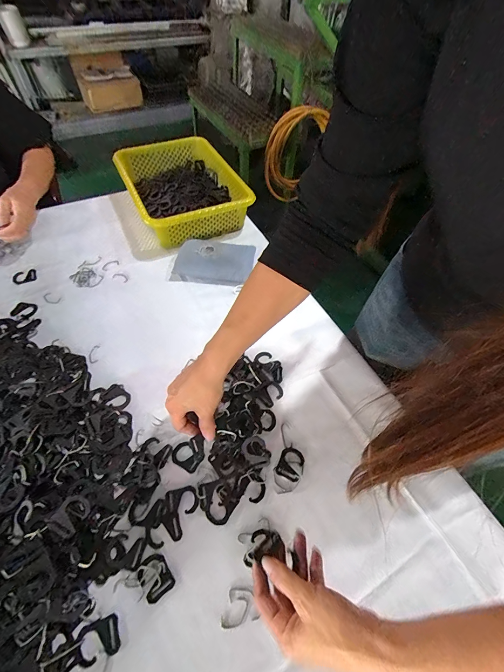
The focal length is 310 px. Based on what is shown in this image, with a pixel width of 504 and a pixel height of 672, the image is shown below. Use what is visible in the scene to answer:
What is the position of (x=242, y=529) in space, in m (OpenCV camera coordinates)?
(-0.013, 0.253, 0.399)

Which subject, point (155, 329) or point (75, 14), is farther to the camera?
point (75, 14)

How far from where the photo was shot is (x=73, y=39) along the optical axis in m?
1.81

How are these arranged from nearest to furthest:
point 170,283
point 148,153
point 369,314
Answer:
point 369,314
point 170,283
point 148,153

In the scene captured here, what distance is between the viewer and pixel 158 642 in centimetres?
33.4

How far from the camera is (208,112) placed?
177.8cm

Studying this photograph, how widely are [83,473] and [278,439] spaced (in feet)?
0.90

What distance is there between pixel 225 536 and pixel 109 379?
0.985 feet

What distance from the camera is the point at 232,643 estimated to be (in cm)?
33.6

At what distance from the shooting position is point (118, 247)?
0.72 metres

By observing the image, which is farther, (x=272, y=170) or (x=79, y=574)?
(x=272, y=170)

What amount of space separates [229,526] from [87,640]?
18.2 centimetres

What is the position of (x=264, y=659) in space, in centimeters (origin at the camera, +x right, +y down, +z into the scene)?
(1.4, 34.8, 32.9)

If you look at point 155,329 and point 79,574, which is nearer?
point 79,574

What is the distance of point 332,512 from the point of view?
41.7cm

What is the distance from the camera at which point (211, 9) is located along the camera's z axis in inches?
77.29

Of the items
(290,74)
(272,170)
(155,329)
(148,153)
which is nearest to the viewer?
(155,329)

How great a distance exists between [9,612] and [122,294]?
0.49 m

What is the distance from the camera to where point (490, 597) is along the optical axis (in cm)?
36.1

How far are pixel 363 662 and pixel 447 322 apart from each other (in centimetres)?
31.7

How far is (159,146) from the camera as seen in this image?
836mm

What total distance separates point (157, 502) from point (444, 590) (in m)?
0.37

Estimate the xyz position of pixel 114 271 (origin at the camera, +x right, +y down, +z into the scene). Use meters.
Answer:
(-0.300, -0.142, 0.669)
